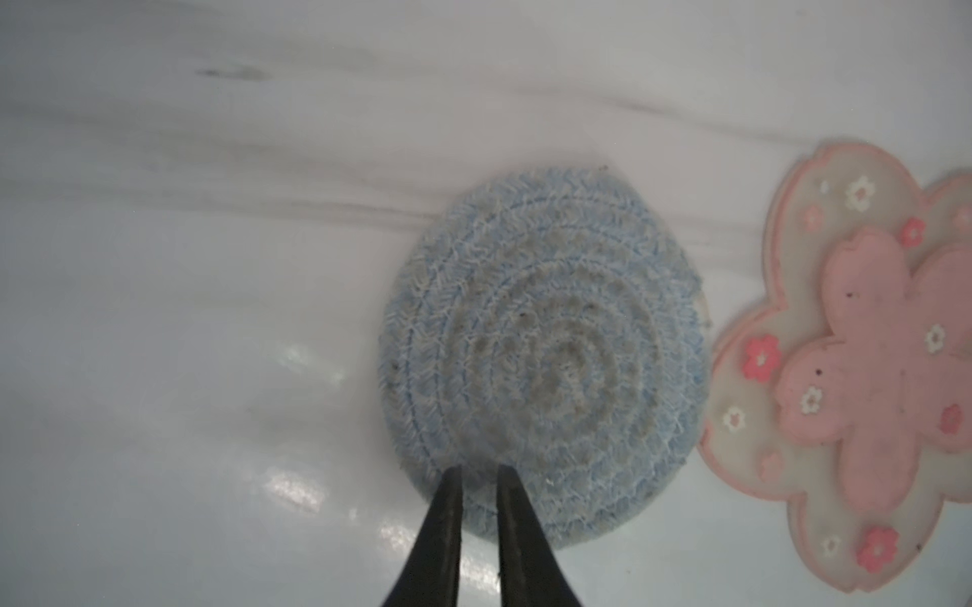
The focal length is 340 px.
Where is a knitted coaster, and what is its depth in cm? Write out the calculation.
Location: (544, 367)
Opposite edges: (380, 354), (709, 361)
Size in the image = sqrt((709 - 380)**2 + (361 - 354)**2) = 329 px
Real size ~ 10.5 cm
Depth = focal length * real size / size in the image = 340 * 10.5 / 329 = 10.9 cm
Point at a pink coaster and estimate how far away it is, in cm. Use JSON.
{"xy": [838, 416], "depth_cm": 12.3}
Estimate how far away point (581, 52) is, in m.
0.10
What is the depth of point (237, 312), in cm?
9.2
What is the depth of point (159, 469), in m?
0.09
